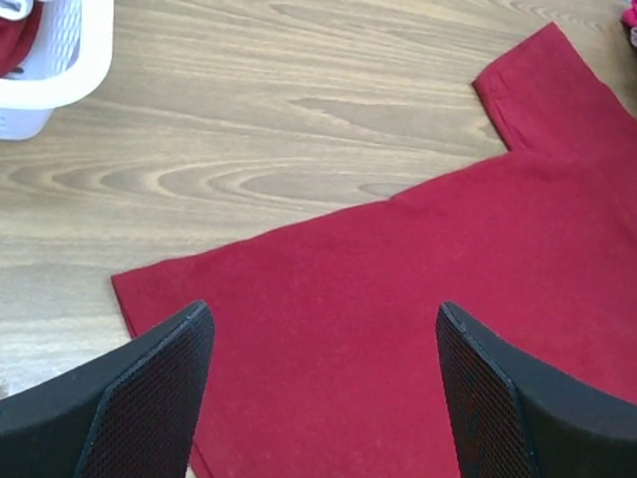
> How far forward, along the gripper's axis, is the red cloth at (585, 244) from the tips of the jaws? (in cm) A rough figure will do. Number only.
25
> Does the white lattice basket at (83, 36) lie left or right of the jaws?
left
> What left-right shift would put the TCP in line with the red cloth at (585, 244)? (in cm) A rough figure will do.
24 right
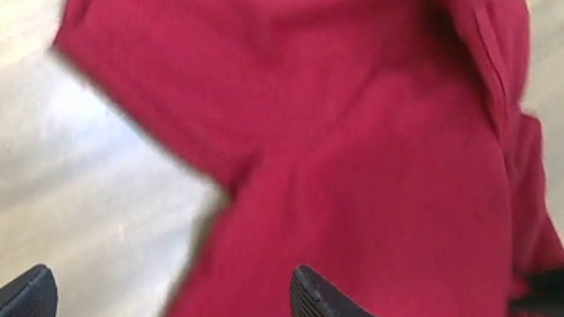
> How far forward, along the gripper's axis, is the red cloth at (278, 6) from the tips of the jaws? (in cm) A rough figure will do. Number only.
15
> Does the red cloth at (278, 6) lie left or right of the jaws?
right
